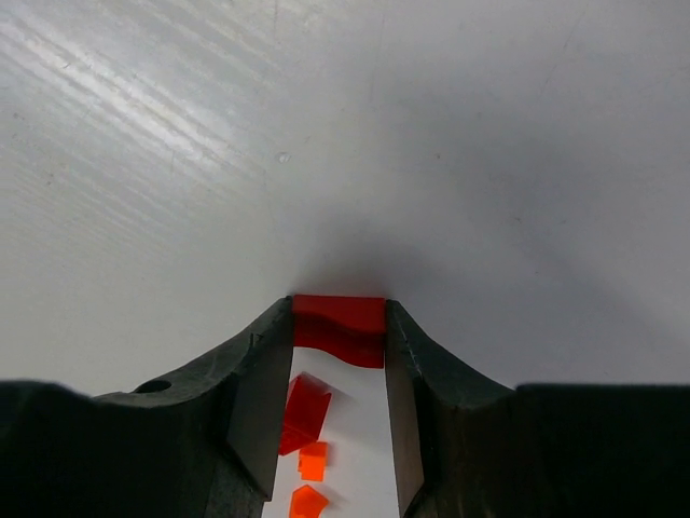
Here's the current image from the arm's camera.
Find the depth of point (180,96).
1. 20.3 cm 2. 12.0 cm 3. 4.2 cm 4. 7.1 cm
2. 12.0 cm

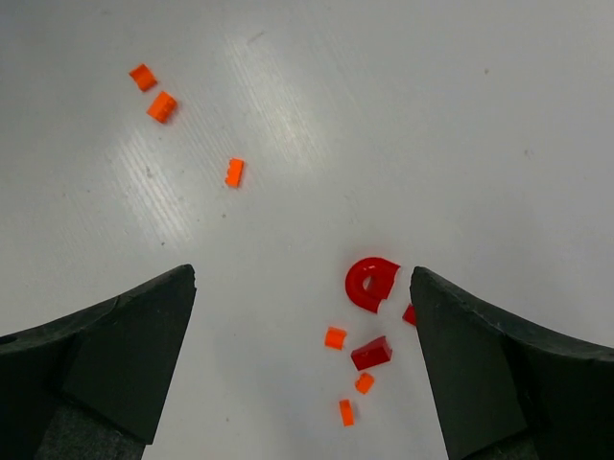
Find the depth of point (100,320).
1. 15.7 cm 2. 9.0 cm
2. 9.0 cm

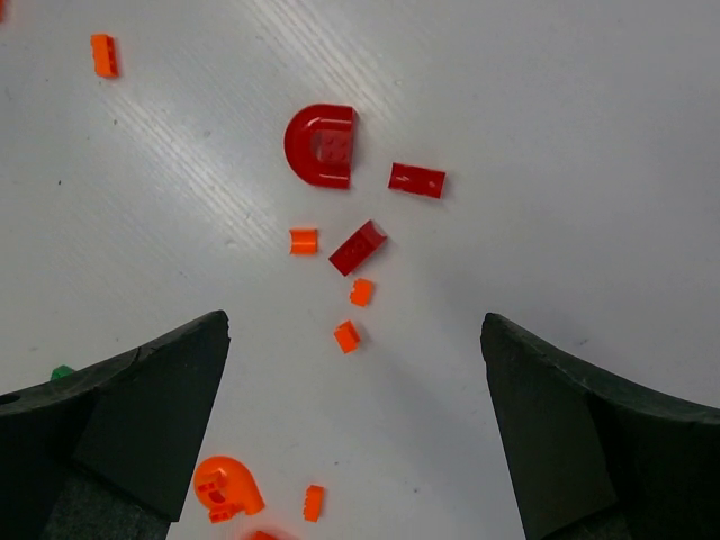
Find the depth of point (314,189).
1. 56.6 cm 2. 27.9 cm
2. 27.9 cm

